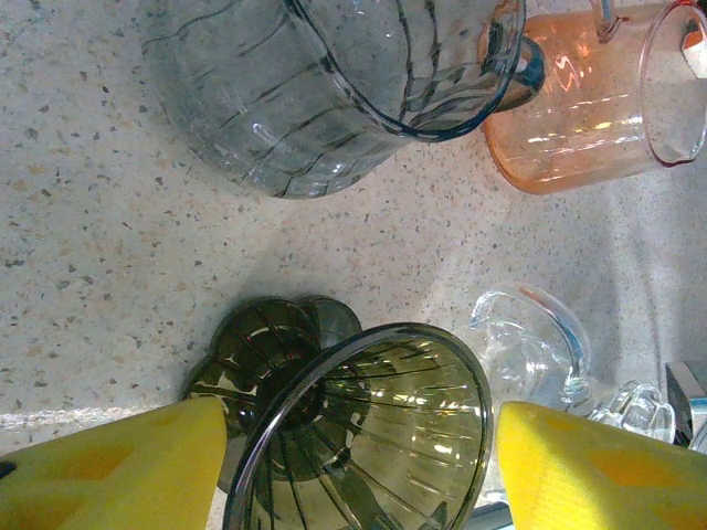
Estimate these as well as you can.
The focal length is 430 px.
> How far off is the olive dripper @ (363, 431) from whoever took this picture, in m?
The camera sees the olive dripper @ (363, 431) at a depth of 0.195 m.
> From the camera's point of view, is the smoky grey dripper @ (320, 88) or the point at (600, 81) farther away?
Between the point at (600, 81) and the smoky grey dripper @ (320, 88), the object deeper in the scene is the point at (600, 81).
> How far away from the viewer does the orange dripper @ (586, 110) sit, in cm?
The orange dripper @ (586, 110) is at a depth of 20.9 cm.
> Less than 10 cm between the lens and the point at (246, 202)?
no
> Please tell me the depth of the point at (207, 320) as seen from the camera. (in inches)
The camera is separated from the point at (207, 320) by 7.2 in.
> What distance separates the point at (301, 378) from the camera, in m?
The distance from the camera to the point at (301, 378) is 0.118 m.
